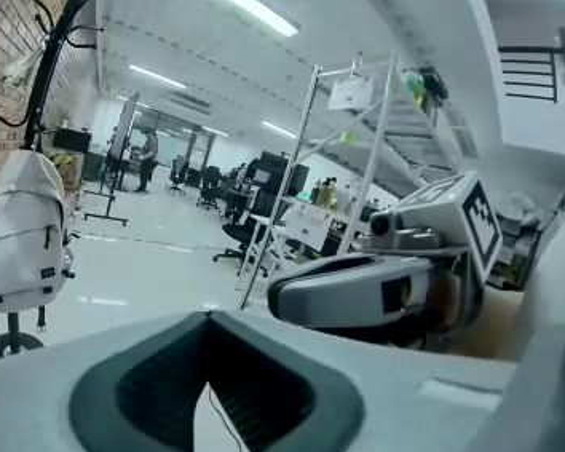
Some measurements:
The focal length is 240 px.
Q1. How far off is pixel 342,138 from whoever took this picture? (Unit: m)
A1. about 1.522 m

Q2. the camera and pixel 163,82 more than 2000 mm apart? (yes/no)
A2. yes

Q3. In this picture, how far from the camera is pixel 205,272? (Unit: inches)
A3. about 95.9 in

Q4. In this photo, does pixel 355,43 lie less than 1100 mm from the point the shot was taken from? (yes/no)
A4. no

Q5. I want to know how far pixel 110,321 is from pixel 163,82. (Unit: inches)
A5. about 169.2 in

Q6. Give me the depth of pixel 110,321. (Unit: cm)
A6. about 122.0 cm

